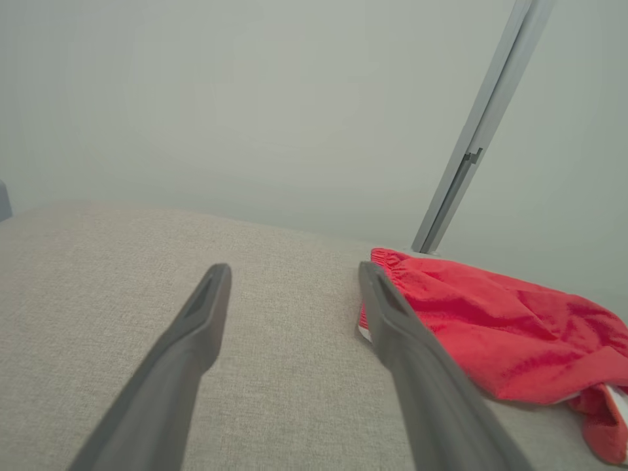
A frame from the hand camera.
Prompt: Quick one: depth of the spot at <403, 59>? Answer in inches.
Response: 23.6 inches

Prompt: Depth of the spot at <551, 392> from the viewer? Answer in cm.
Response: 24.2 centimeters

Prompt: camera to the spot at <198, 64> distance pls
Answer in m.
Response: 0.574 meters

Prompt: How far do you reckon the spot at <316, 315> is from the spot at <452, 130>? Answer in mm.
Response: 554 millimeters

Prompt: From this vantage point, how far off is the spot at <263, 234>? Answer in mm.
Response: 418 millimeters

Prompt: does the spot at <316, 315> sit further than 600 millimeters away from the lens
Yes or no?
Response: No

